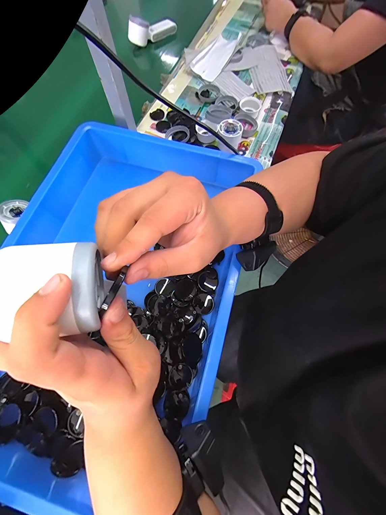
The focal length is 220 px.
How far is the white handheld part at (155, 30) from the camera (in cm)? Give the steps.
Endpoints: (128, 26), (176, 31)
Actual size ≈ 15.7 cm
Size in the image = √((176 − 128)² + (31 − 26)²) = 48 px
Distance = focal length × actual size ÷ size in the image = 220 × 15.7 ÷ 48 = 72.0 cm
